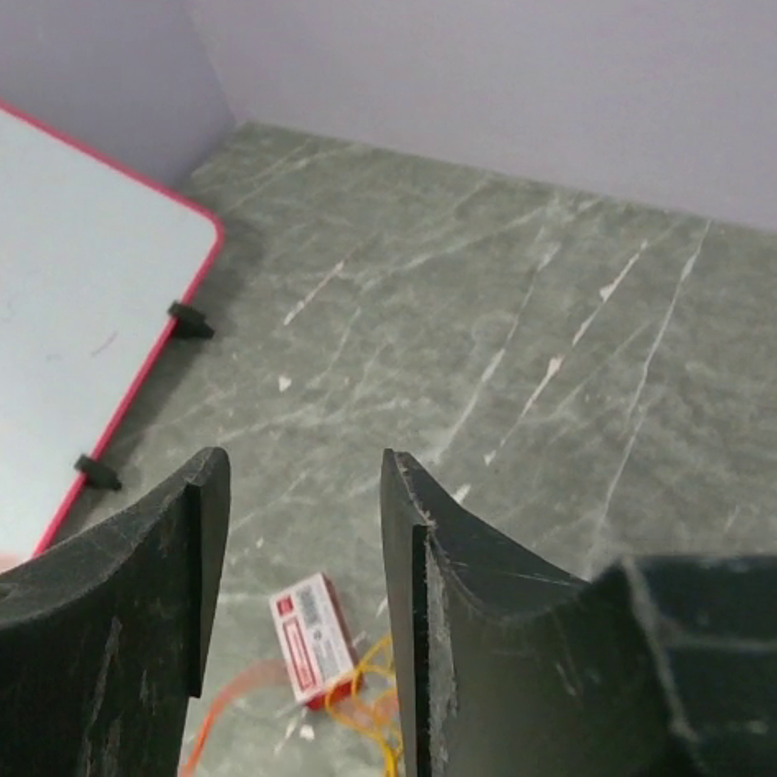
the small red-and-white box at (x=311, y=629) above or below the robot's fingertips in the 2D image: below
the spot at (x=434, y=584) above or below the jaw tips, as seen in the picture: below
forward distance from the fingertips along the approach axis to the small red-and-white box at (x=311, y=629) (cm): 7.6
